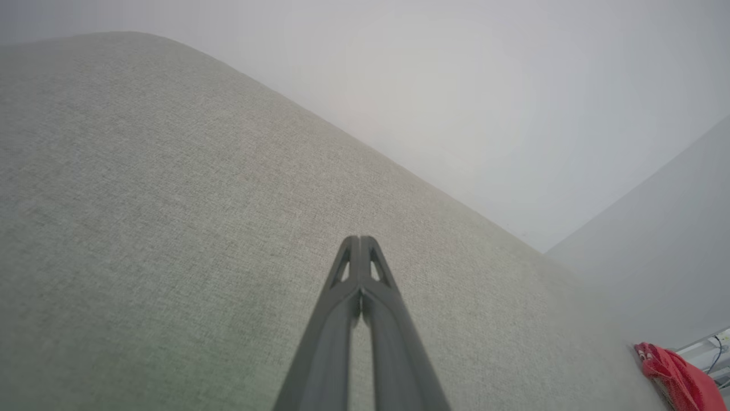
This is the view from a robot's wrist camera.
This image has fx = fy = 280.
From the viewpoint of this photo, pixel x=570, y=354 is 324 mm away.
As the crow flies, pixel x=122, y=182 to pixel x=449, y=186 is 652 mm.
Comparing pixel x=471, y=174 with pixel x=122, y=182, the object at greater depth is pixel x=471, y=174.
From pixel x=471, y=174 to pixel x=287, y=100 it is 473 mm.
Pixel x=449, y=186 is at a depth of 716 mm.
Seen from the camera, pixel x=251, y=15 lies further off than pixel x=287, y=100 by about 88 mm.
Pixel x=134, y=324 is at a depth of 145 mm.
